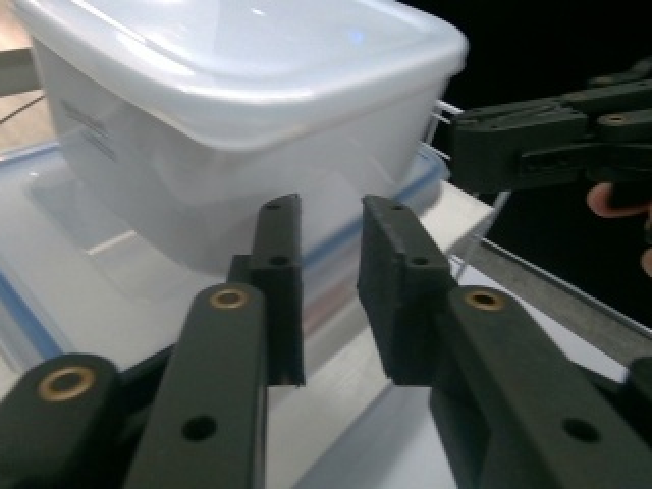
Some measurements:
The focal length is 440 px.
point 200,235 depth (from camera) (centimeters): 12.9
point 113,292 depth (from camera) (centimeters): 12.0
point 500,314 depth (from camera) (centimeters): 7.3
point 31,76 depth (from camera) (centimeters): 143.3
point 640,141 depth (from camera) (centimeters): 14.5
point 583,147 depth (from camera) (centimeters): 14.9
